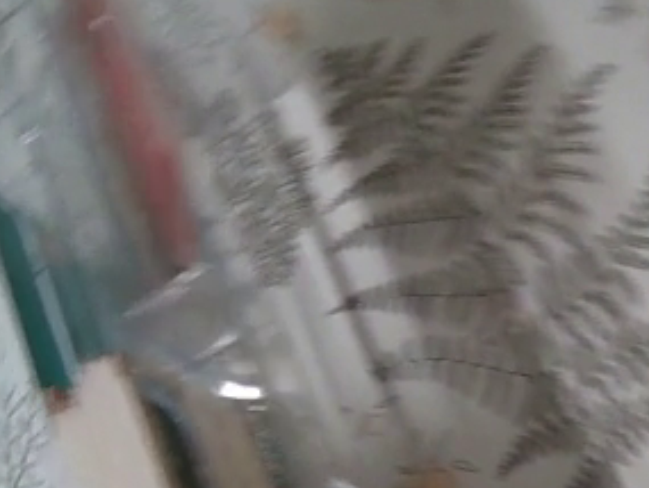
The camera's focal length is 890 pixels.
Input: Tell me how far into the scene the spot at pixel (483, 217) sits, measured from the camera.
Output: 24.3 cm
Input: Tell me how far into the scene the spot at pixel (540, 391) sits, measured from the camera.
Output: 22.0 cm
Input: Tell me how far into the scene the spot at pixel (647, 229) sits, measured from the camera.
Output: 22.1 cm
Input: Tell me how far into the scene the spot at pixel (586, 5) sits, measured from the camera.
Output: 25.0 cm
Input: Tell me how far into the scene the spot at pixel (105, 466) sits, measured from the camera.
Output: 15.0 cm
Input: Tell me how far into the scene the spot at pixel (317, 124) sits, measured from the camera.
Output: 27.7 cm
